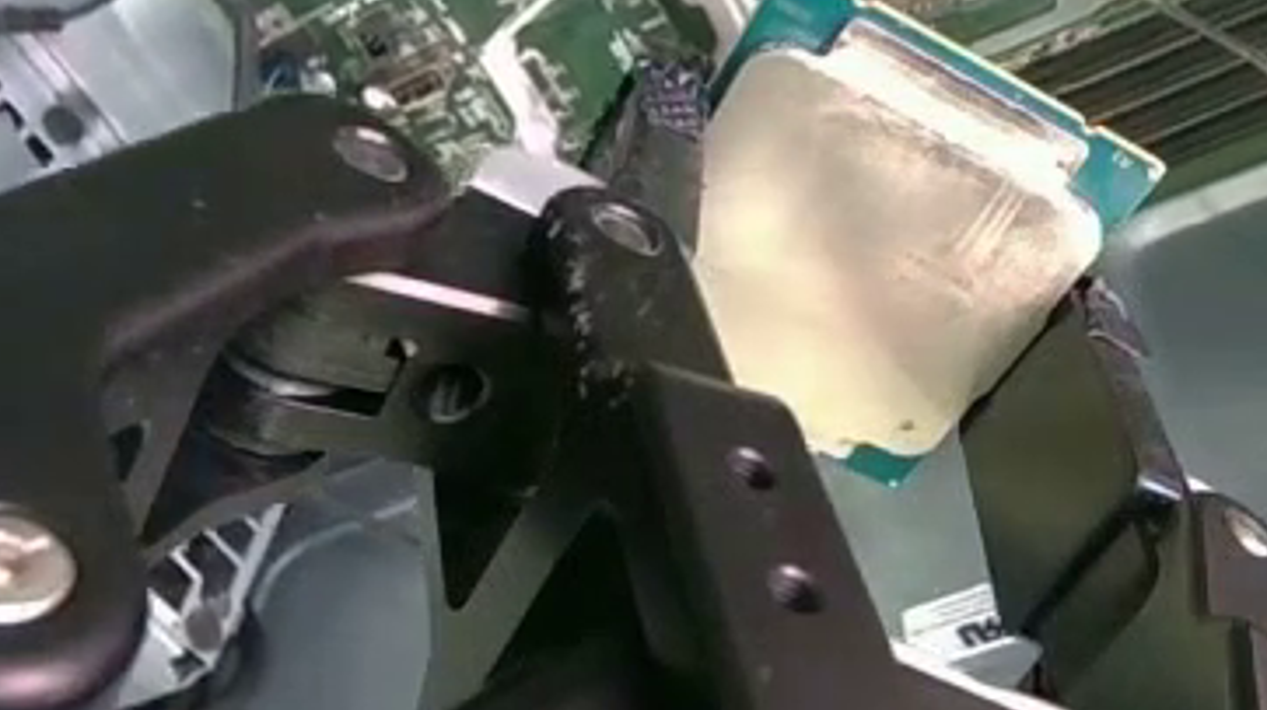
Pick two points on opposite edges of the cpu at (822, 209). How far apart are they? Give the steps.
Actual span ≈ 4.2 cm
Edges: (704, 142), (1038, 333)
Span in pixels = √((1038 − 704)² + (333 − 142)²) = 385 px
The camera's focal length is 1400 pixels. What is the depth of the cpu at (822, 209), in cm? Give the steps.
Distance from the camera = focal length × actual span / span in pixels = 1400 × 4.2 / 385 = 15.3 cm
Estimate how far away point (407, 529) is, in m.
0.38
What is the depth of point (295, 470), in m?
0.10
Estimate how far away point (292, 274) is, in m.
0.09
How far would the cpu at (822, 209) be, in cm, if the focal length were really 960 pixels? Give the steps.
Distance from the camera = focal length × actual span / span in pixels = 960 × 4.2 / 385 = 10.5 cm
